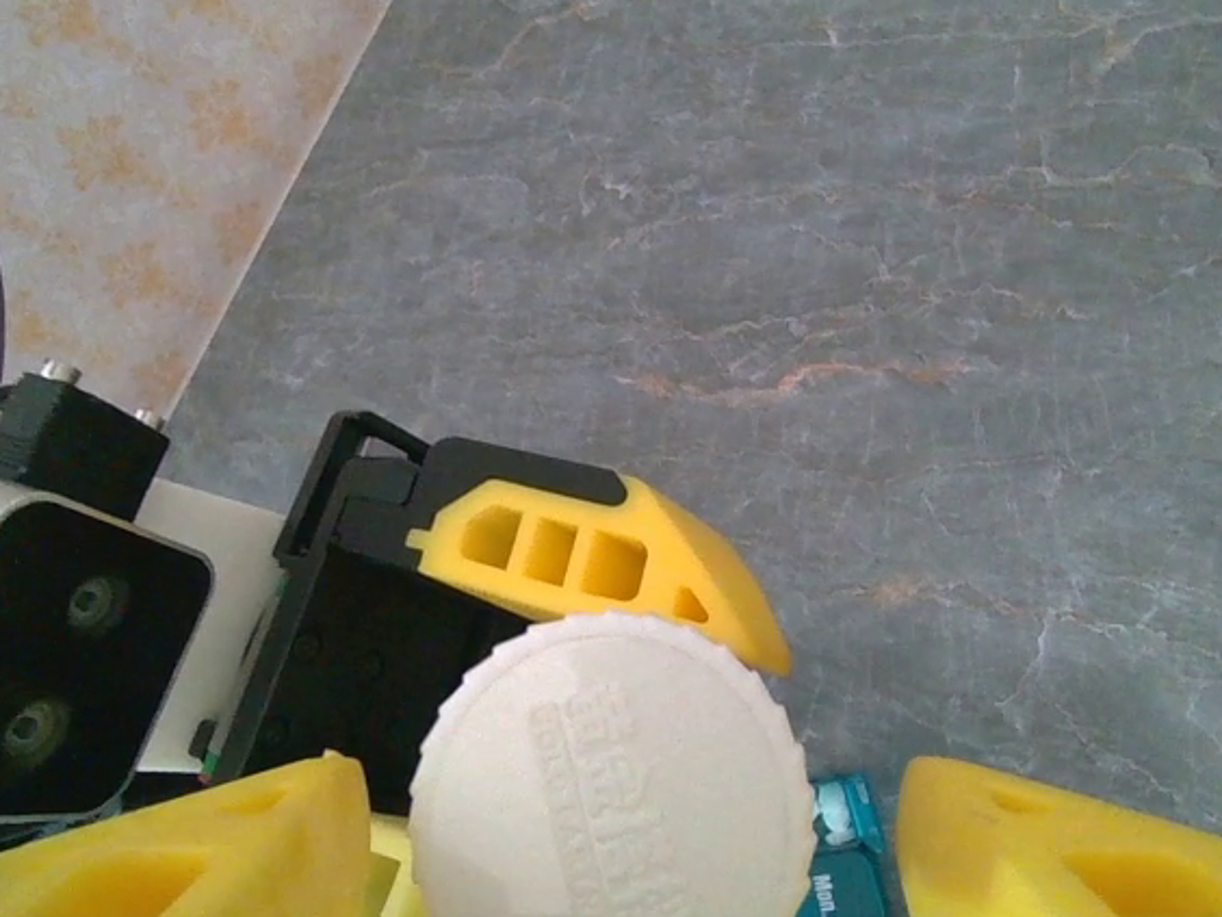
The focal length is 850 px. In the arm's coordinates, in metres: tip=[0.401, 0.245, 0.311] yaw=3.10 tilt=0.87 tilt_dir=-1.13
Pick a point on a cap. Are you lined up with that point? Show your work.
Cap: at (614, 837)
Going straight down, the gripper lands at: (633, 797)
Error right in the image ~ 0.005 m, after correcting for the viewing angle (in raw pixels, the point is left of the landing spot)
Error up in the image ~ -0.003 m
Image right, in the arm's axes = (cos(yaw), sin(yaw)) = (cos(3.10), sin(3.10)) = (-0.999, 0.042)
Image up, in the arm's axes = (-sin(yaw), cos(yaw)) = (-0.042, -0.999)
Move = error right * image right + error up * image up = 0.005 * (-0.999, 0.042) + (-0.003) * (-0.042, -0.999) = (-0.005, 0.003) m
New position = tip + move = (0.401, 0.245) + (-0.005, 0.003) = (0.396, 0.248) m
Distance to move = sqrt((-0.005)**2 + 0.003**2) = 0.006 m
Lined up (within 0.02 m)? 0.006 < 0.02, so yes
